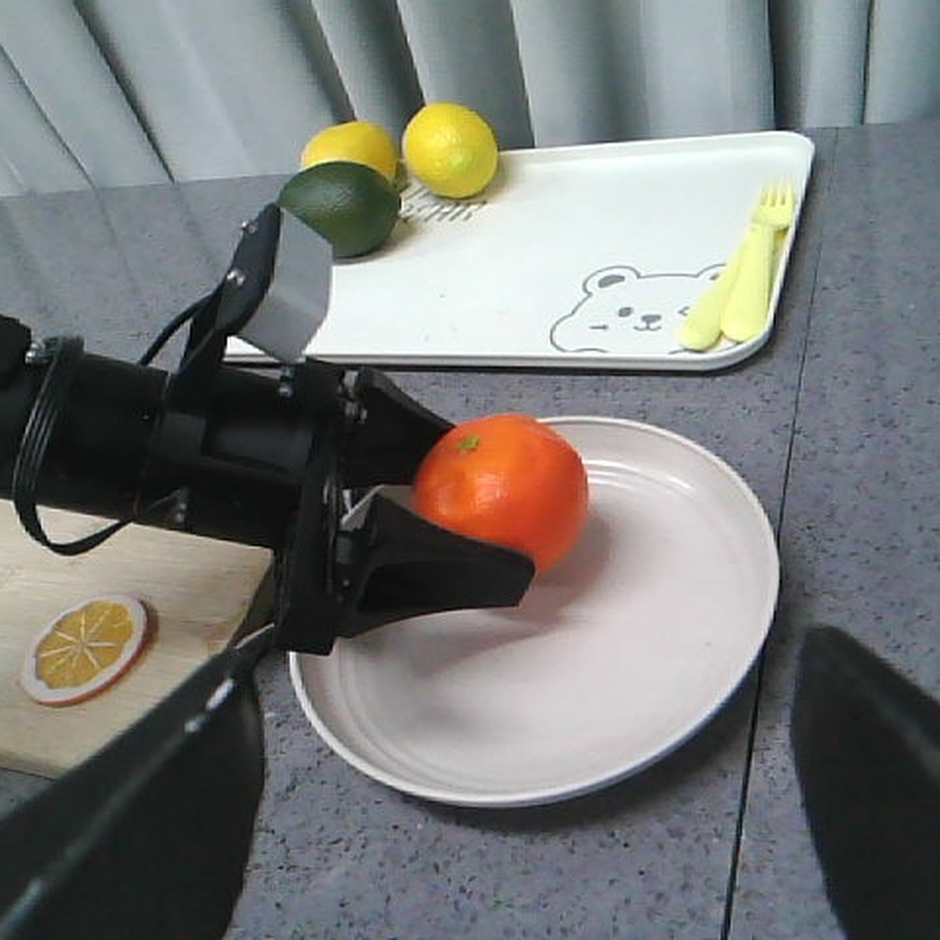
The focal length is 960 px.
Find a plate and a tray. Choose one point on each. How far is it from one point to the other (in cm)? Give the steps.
Plate: pixel (682, 649), depth ≈ 36.5 cm
Tray: pixel (545, 265), depth ≈ 62.1 cm
Gap in the image plane ≈ 19.9 cm
Depth gap = 62.1 - 36.5 = 25.6 cm
Total distance = sqrt(gap in the image plane^2 + depth gap^2) = sqrt(19.9^2 + 25.6^2) = 32.4 cm
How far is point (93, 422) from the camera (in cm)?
31.5
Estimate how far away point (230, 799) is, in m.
0.099
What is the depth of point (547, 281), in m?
0.605
